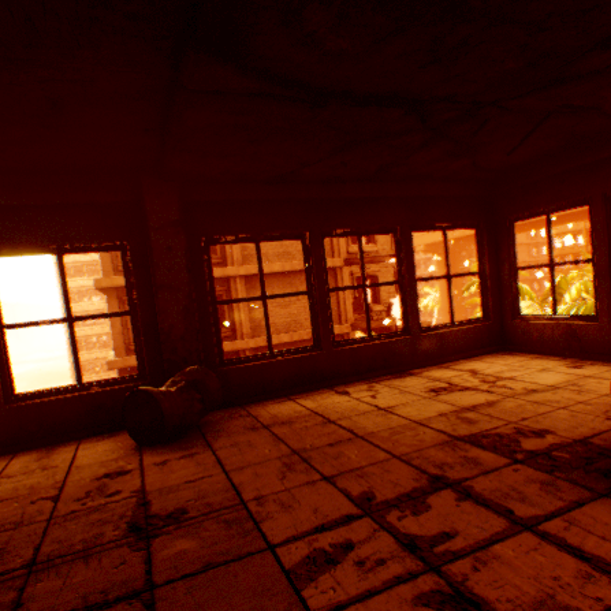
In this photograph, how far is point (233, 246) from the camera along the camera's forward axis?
1862cm

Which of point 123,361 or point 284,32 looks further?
point 123,361

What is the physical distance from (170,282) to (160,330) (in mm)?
552

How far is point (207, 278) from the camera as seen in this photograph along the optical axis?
16.9ft

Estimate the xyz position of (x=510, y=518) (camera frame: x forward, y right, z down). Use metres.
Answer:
(2.10, 1.02, 1.07)

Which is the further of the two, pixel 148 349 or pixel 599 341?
pixel 599 341

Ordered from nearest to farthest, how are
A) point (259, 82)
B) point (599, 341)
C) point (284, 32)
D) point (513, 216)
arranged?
point (284, 32) → point (259, 82) → point (599, 341) → point (513, 216)

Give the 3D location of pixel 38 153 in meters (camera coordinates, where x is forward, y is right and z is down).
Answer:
(3.87, -2.26, -1.28)

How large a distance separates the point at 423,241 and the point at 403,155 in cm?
6207

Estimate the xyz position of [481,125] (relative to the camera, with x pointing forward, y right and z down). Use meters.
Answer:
(4.05, 1.62, -1.64)

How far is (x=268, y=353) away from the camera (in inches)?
215

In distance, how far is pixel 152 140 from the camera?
383 cm

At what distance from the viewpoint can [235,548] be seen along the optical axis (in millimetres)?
2138

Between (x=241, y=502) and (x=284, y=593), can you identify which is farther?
(x=241, y=502)

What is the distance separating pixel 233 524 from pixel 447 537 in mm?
1149

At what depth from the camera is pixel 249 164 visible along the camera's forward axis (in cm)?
436

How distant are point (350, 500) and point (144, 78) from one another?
9.35 feet

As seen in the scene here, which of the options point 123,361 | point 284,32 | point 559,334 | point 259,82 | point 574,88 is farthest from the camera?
point 123,361

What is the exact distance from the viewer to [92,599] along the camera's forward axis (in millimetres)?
1888

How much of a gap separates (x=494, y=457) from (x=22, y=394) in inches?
176

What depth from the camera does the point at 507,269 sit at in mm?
6583

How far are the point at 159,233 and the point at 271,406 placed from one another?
2.24 meters

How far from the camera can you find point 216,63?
101 inches
